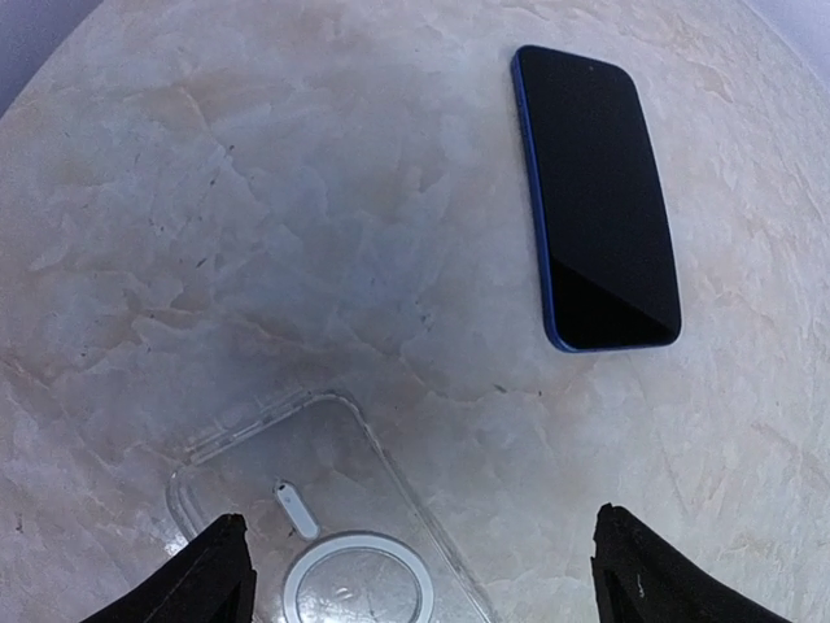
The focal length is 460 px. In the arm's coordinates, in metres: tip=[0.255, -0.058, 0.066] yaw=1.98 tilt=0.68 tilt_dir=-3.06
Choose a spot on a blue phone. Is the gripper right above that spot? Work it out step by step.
Blue phone: pixel (603, 236)
Going straight down, the gripper lands at: (377, 489)
Offset right in the image ~ 0.095 m
Offset up in the image ~ 0.095 m
Image right, in the arm's axes = (cos(yaw), sin(yaw)) = (cos(1.98), sin(1.98)) = (-0.398, 0.917)
Image up, in the arm's axes = (-sin(yaw), cos(yaw)) = (-0.917, -0.398)
Move = offset right * image right + offset up * image up = 0.095 * (-0.398, 0.917) + 0.095 * (-0.917, -0.398) = (-0.125, 0.049) m
Goal = tip + move = (0.255, -0.058) + (-0.125, 0.049) = (0.130, -0.009) m
Distance to move = sqrt((-0.125)**2 + 0.049**2) = 0.134 m
Lined up (within 0.02 m)? 0.134 >= 0.02, so no
